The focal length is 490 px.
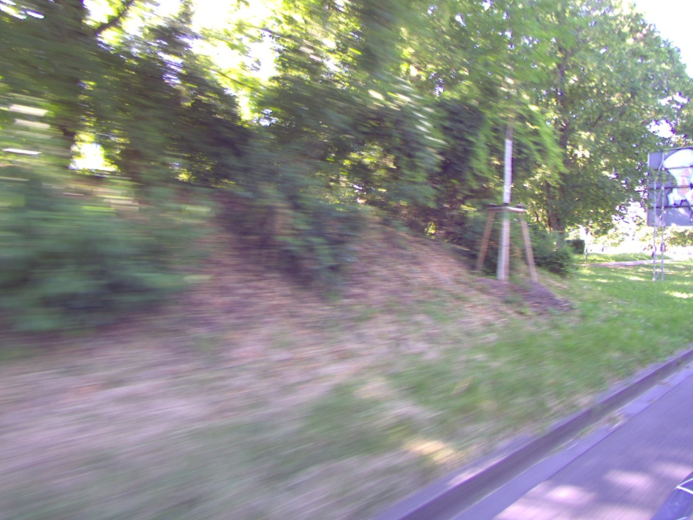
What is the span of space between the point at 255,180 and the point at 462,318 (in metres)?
3.07

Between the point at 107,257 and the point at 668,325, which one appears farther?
the point at 668,325

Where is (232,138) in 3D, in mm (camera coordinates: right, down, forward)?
(-1795, -1825, 7469)

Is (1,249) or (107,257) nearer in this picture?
(1,249)

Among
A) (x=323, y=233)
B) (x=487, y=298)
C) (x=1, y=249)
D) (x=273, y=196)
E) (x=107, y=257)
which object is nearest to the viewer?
(x=1, y=249)

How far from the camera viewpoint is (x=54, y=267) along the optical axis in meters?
2.90

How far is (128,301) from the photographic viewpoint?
3.60 metres

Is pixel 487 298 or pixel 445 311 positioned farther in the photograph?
pixel 487 298

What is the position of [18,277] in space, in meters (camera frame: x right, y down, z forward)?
(-2.14, 0.11, 3.00)

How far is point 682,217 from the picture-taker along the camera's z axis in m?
20.3

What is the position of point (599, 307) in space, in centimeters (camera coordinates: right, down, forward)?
(402, 73, 827)

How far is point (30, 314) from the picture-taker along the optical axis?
9.34 ft

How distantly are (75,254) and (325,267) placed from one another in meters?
2.91

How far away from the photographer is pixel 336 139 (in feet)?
28.5

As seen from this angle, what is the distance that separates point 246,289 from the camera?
5.05 meters

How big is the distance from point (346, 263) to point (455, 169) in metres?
4.02

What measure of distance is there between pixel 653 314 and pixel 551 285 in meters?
1.62

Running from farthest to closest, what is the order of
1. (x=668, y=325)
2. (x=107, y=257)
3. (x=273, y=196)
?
(x=668, y=325) → (x=273, y=196) → (x=107, y=257)

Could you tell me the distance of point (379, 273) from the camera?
639cm

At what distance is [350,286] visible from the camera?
586 centimetres

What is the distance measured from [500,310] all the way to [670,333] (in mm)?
2594

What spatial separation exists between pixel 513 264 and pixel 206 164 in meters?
5.77

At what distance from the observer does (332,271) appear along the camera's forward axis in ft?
19.1
